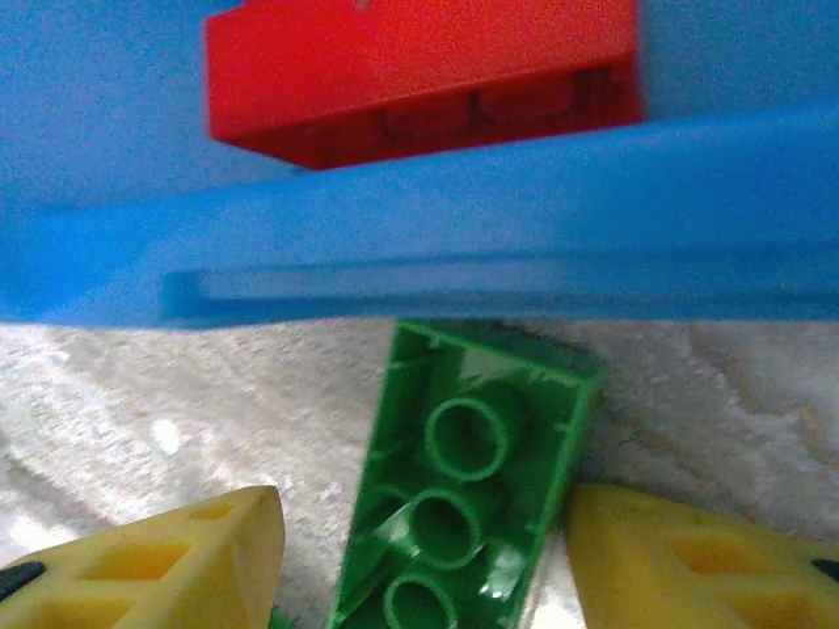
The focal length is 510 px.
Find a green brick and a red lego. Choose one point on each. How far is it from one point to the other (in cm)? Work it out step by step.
Green brick: pixel (476, 444), depth ≈ 8.9 cm
Red lego: pixel (321, 84), depth ≈ 7.0 cm
Gap in the image plane ≈ 5.9 cm
Depth gap = 8.9 - 7.0 = 1.9 cm
Straight-line distance = √(gap in the image plane² + depth gap²) = √(5.9² + 1.9²) = 6.2 cm
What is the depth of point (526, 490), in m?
0.092
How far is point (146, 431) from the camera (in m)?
0.148
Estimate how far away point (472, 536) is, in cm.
8.2
